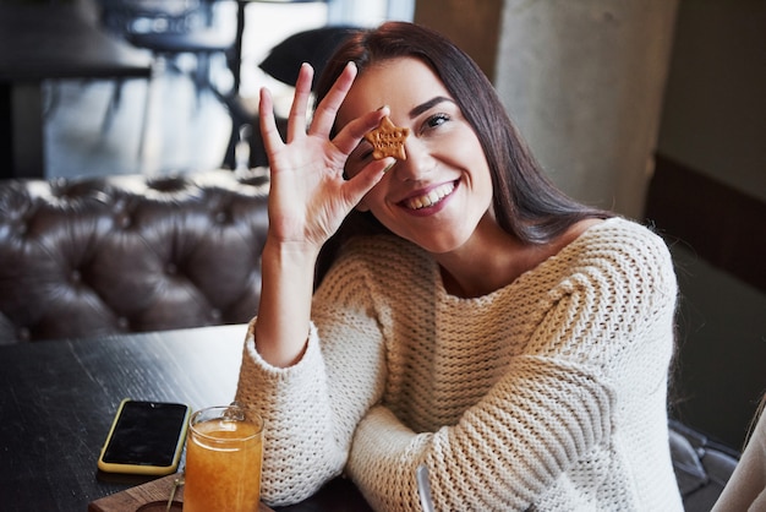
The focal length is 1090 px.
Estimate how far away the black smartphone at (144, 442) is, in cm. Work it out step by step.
Edges: (98, 469), (188, 407)
True span across the view ≈ 14.8 cm
Apparent span = √((188 - 98)² + (469 - 407)²) = 109 px
Distance from the camera = focal length × true span / apparent span = 1090 × 14.8 / 109 = 148.0 cm
